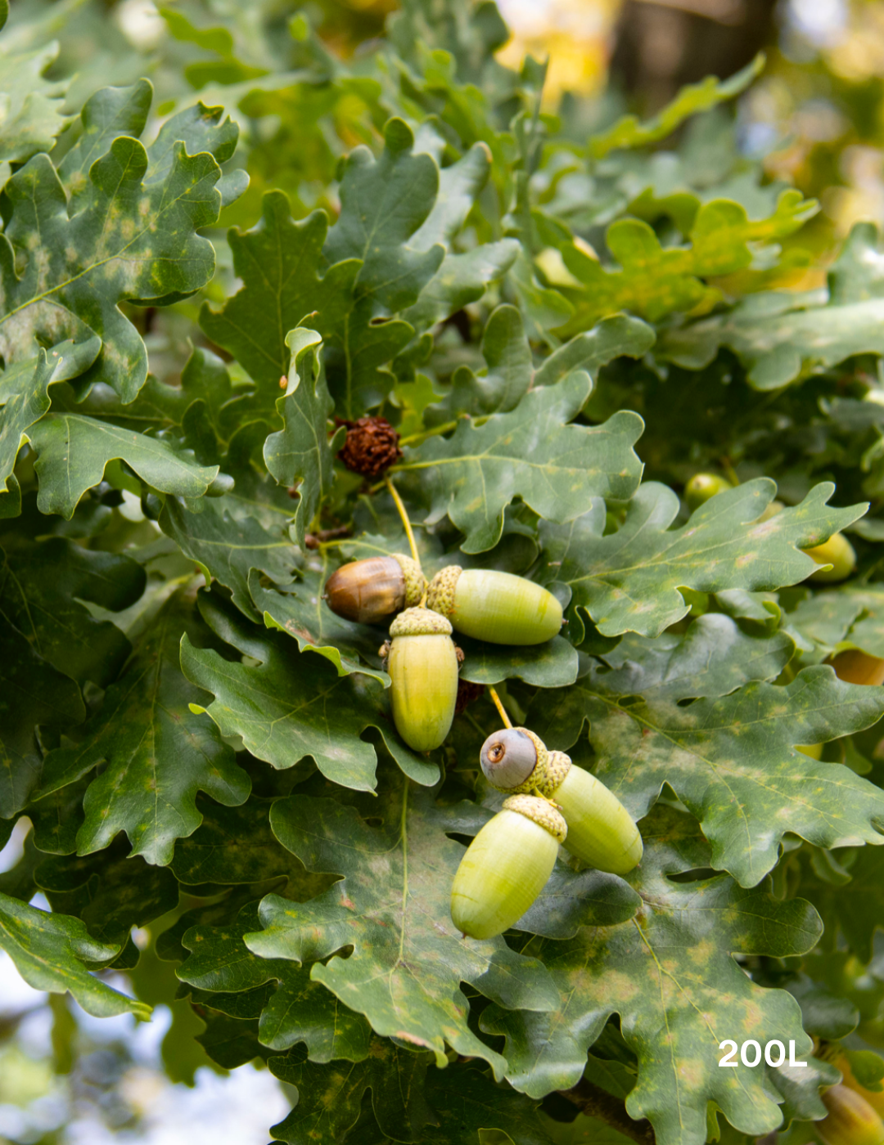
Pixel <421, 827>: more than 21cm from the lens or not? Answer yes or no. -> yes
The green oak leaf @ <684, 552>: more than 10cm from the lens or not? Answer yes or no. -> yes
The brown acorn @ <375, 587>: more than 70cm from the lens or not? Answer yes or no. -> no
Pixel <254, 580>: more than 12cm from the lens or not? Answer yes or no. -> yes
